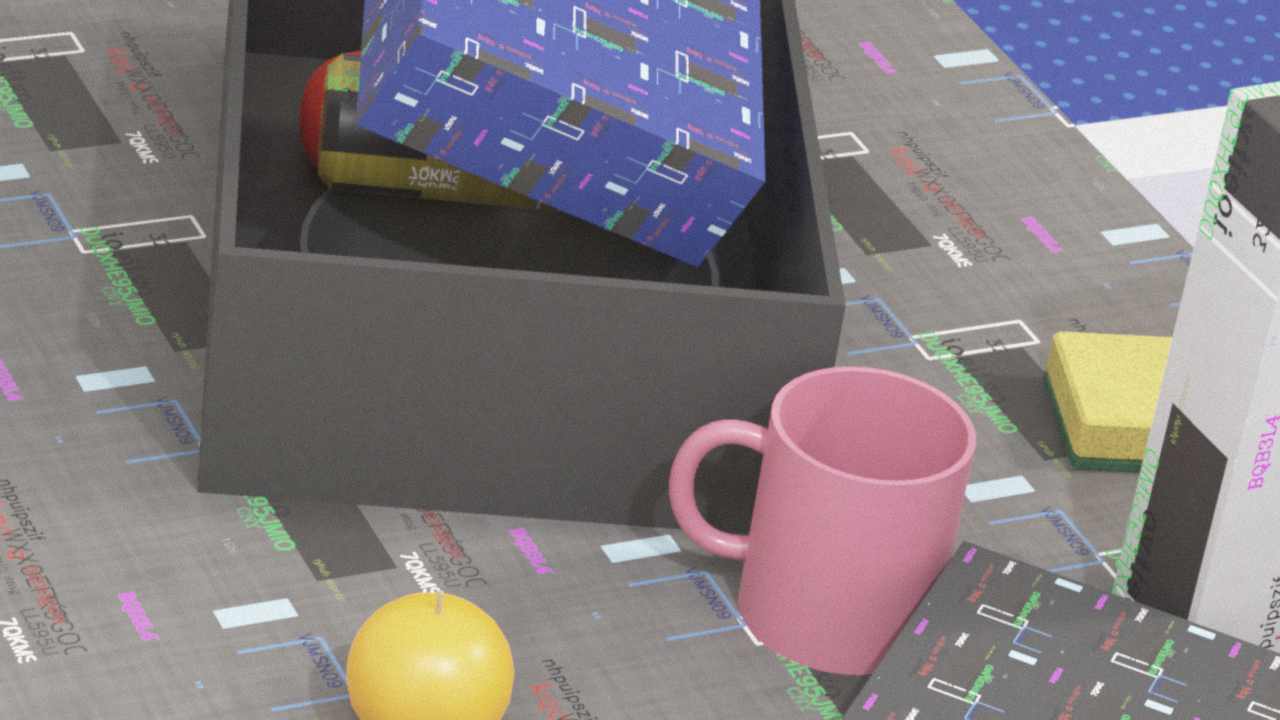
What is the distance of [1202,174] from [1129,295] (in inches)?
55.06

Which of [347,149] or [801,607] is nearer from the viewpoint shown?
[801,607]

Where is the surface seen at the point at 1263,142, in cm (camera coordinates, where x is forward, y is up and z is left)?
(163.4, 8.3, -23.9)

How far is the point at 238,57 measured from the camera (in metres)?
1.877

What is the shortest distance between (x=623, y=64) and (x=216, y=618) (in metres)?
0.297

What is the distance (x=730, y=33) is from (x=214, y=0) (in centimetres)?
38.4

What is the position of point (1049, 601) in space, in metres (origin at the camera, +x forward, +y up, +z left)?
(1.721, -0.097, -0.165)

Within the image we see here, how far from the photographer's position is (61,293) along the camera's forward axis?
192.1 cm

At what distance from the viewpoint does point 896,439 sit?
1790mm

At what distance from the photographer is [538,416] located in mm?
1795

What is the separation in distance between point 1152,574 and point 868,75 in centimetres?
50.4

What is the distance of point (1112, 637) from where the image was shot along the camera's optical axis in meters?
1.706

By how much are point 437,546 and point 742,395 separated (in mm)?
143

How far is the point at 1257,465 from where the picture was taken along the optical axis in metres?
1.692

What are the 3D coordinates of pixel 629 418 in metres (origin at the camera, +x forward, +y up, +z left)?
(1.797, -0.025, 0.004)

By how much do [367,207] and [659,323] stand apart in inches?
8.73

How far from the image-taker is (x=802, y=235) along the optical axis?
1.865 m

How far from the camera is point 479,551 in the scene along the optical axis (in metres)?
1.798

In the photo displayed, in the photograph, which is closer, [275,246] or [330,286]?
[330,286]

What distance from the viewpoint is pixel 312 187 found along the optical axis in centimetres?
201.9
